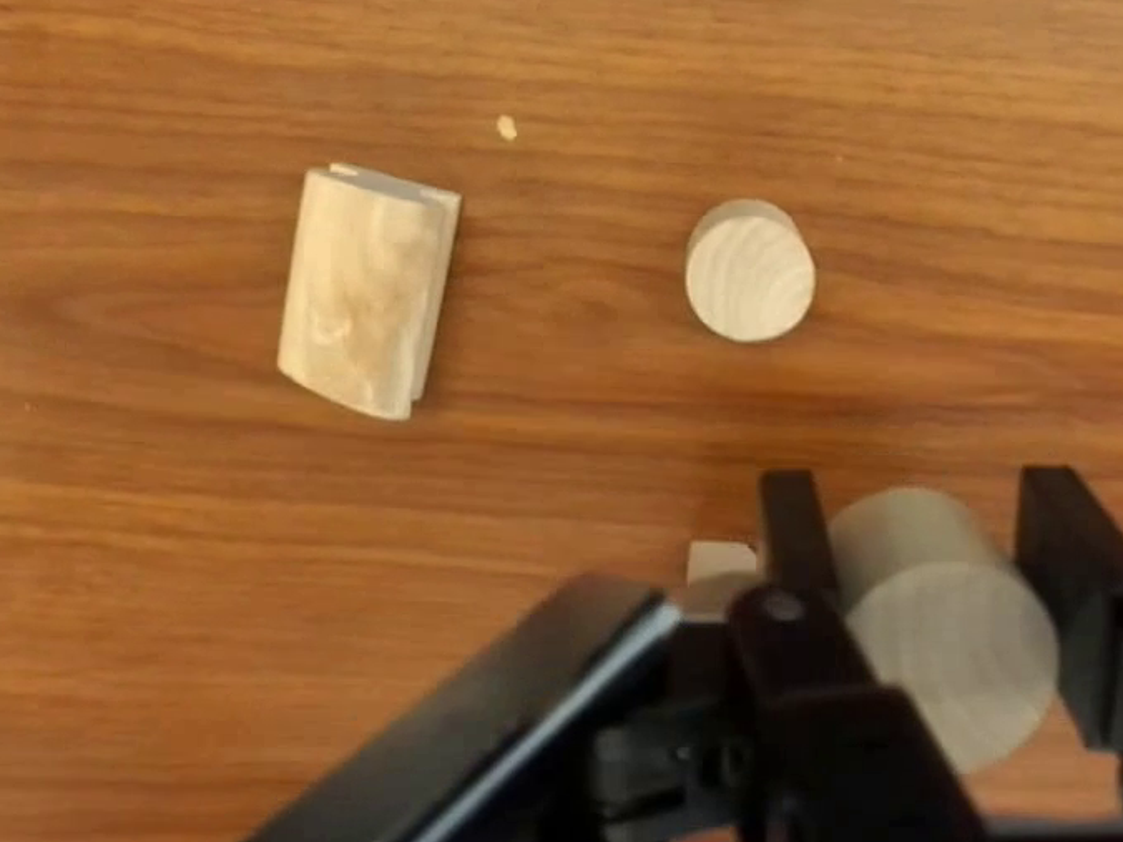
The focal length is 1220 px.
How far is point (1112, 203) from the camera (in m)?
0.303
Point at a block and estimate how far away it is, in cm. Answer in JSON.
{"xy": [377, 221], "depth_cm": 27.1}
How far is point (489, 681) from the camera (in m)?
0.110
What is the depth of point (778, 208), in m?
0.303
